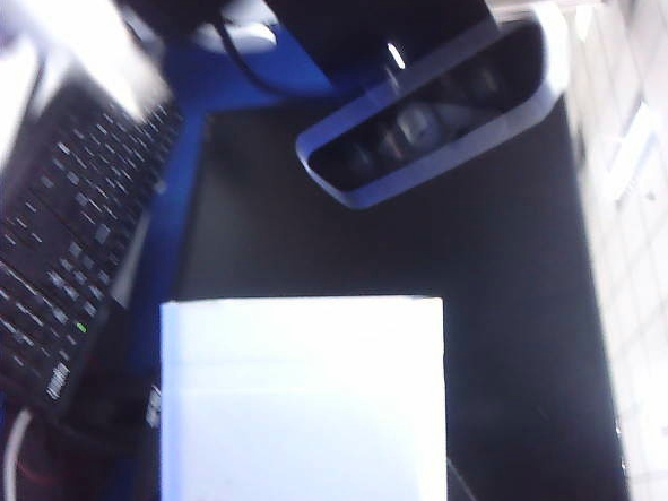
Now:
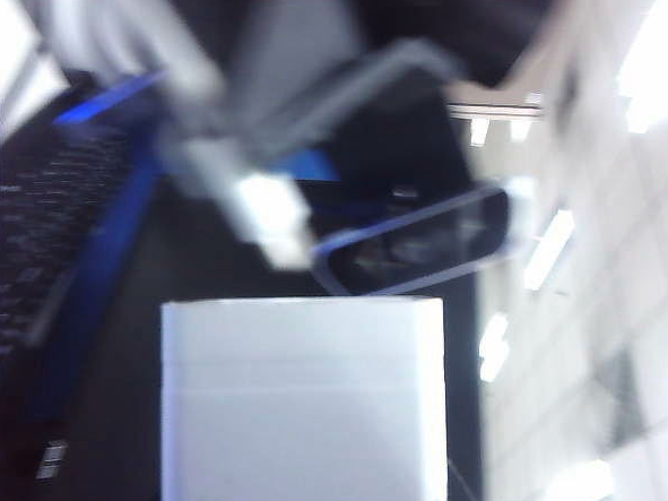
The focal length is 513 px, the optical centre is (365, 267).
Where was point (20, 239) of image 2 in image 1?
[86, 199]
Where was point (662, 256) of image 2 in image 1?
out of view
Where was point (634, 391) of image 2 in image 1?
out of view
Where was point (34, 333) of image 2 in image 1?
[120, 292]
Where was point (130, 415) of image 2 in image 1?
hidden
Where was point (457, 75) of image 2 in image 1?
moved
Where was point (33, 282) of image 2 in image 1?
[107, 241]
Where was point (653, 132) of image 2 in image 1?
out of view
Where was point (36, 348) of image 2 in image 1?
[125, 307]
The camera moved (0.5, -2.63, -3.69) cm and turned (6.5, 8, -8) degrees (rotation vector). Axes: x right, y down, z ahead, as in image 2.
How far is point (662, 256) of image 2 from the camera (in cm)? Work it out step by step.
Same point in image 1: out of view, so can't triangulate
Estimated depth ≈ 281.4 cm
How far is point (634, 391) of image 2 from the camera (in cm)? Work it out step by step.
Same point in image 1: out of view, so can't triangulate
Estimated depth ≈ 286.2 cm
